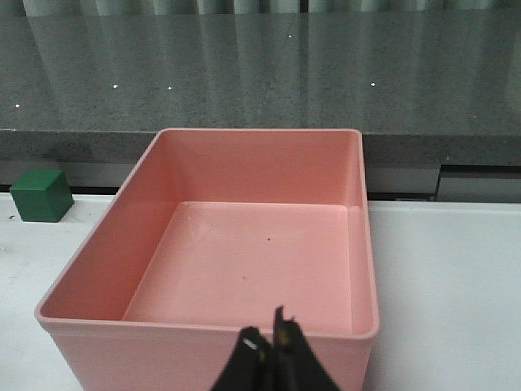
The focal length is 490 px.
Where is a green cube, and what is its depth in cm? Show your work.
Location: (41, 194)
Edges: (32, 169), (50, 221)
Span in the image = sqrt((50 - 32)^2 + (221 - 169)^2) = 55 px
True span ≈ 7.2 cm
Depth = focal length * true span / span in the image = 490 * 7.2 / 55 = 64.1 cm
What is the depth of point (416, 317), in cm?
47.5
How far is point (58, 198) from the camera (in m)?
0.633
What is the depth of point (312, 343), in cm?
33.2
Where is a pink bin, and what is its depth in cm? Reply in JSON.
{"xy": [230, 225], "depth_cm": 60.2}
